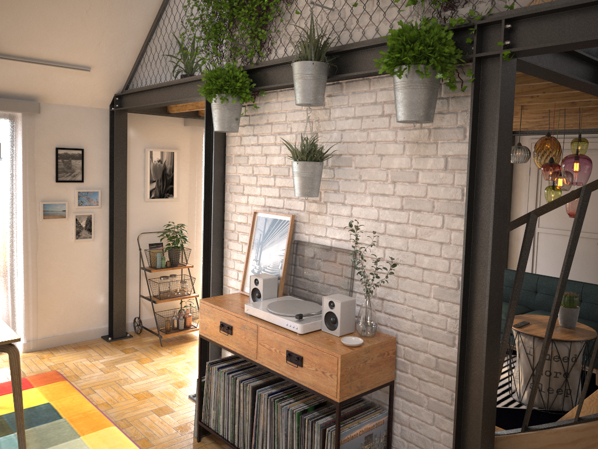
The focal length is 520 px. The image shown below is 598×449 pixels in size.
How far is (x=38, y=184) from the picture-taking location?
491 centimetres

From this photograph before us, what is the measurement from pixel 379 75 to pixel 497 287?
1.26 meters

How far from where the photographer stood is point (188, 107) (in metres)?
5.28

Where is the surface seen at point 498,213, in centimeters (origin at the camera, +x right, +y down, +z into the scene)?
(88, 5, 227)

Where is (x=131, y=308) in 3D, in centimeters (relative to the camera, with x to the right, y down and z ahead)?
(-182, 115, 563)

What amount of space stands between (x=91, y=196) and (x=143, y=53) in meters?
1.53

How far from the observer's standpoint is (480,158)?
234 centimetres

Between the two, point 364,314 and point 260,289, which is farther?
point 260,289

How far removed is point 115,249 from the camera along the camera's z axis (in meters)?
5.28

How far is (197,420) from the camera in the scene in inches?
136

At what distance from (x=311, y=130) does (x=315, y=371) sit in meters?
1.31

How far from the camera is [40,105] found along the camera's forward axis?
4.79 m

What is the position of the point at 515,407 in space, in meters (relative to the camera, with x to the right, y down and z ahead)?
(1.71, 1.62, 4.09)

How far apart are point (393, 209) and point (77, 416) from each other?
273 cm

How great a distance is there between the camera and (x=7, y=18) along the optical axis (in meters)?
4.05

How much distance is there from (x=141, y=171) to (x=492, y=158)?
417cm

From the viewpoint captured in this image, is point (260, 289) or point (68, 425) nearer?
point (260, 289)

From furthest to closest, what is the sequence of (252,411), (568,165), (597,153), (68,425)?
1. (597,153)
2. (568,165)
3. (68,425)
4. (252,411)

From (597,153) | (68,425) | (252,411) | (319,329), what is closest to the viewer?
(319,329)

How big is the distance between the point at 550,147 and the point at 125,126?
3980mm

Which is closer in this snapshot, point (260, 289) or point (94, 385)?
point (260, 289)

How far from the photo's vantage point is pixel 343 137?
9.90 feet

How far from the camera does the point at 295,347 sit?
2680mm
